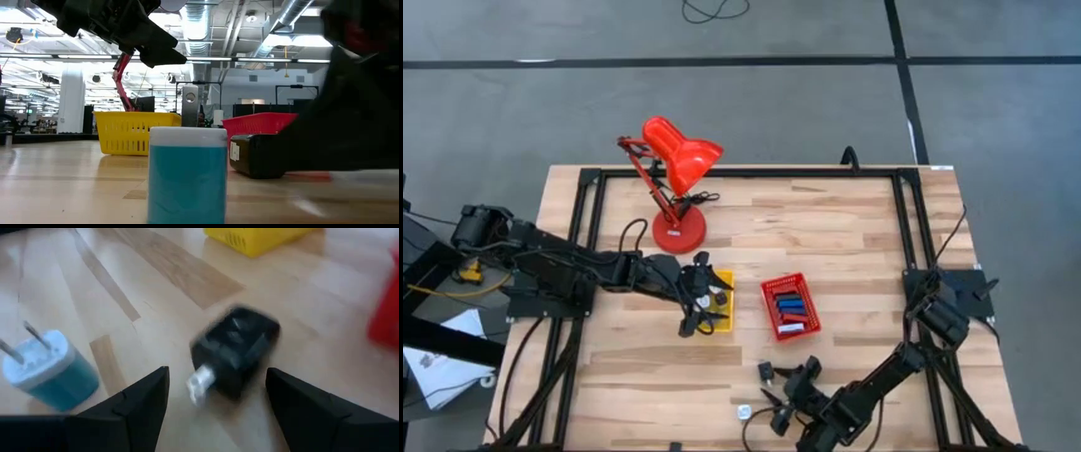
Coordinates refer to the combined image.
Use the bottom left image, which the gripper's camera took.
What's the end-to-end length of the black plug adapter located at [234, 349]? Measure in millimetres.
approximately 56 millimetres
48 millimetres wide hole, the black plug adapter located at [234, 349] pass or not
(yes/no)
yes
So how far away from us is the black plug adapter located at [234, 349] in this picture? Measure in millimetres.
approximately 90 millimetres
